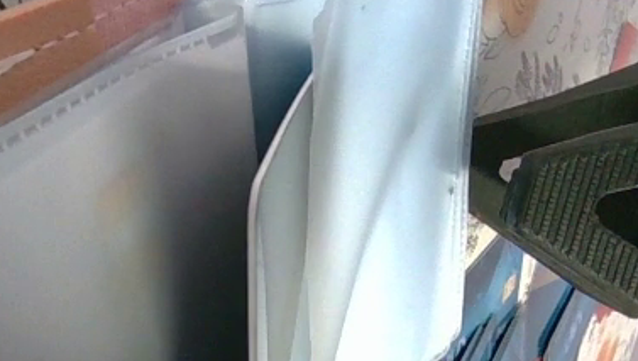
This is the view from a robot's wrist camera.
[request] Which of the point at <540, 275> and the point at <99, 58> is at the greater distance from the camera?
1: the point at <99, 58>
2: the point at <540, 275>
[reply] 2
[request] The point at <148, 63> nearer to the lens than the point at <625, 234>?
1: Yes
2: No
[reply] 1
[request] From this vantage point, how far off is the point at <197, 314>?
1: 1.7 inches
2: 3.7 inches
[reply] 2
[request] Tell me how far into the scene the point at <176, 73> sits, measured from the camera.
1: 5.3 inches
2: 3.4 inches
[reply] 2
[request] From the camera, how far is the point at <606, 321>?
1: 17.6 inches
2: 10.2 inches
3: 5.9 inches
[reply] 1
